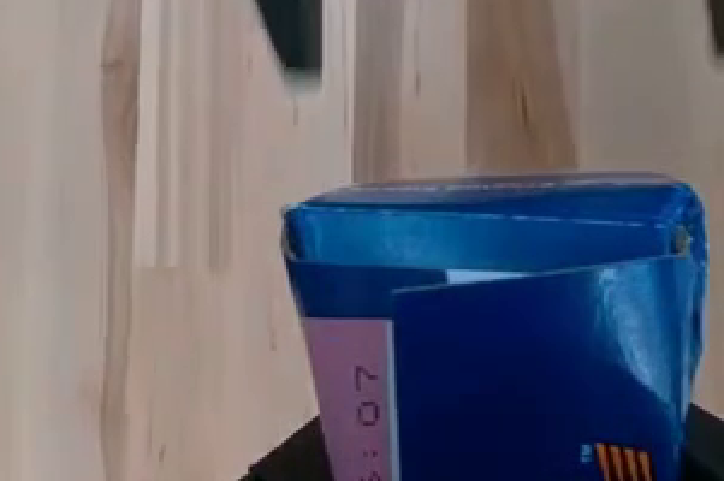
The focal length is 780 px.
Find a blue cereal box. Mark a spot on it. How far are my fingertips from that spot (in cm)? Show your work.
Where the fingertips would meet: pixel (510, 402), depth ≈ 10.9 cm
Blue cereal box: pixel (499, 292), depth ≈ 6.5 cm
Ahead = object depth - fingertip depth = 6.5 - 10.9 = -4.4 cm
Right of the fingertips ≈ -0.5 cm
Down from the fingertips ≈ -1.7 cm
Distance = √(ahead² + right² + down²) = √((-4.4)² + (-0.5)² + (-1.7)²) = 4.7 cm
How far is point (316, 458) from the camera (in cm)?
7.8
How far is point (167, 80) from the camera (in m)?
0.314
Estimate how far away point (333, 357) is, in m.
0.068
